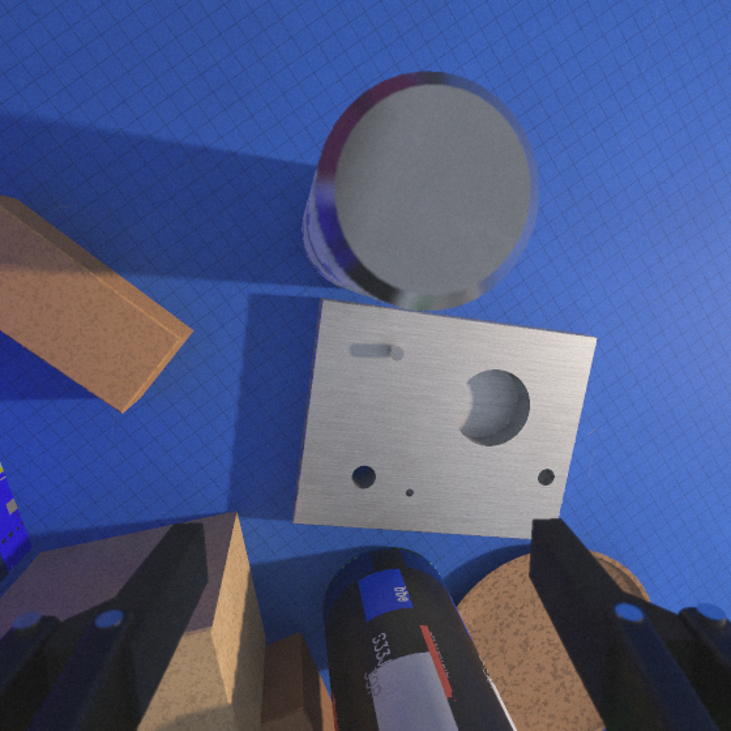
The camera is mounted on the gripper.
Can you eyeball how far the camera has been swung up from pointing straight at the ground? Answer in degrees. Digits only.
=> 13
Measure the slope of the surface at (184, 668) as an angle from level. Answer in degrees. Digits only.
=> 0
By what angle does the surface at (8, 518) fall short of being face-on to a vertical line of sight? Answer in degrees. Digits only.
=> 90
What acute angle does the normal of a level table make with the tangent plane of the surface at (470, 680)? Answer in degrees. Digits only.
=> 0
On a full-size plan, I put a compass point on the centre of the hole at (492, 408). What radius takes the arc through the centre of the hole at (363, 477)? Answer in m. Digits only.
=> 0.071
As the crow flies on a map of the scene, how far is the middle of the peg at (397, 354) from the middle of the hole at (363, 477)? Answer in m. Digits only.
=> 0.062
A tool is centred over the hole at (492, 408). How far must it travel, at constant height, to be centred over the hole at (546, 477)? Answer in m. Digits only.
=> 0.048
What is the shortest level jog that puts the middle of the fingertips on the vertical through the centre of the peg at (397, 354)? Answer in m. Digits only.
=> 0.045
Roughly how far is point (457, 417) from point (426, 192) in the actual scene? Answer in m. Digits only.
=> 0.169
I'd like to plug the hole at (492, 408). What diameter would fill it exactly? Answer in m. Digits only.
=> 0.038
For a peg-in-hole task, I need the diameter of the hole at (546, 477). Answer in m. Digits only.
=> 0.009
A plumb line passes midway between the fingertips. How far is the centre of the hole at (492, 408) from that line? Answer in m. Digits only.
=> 0.078
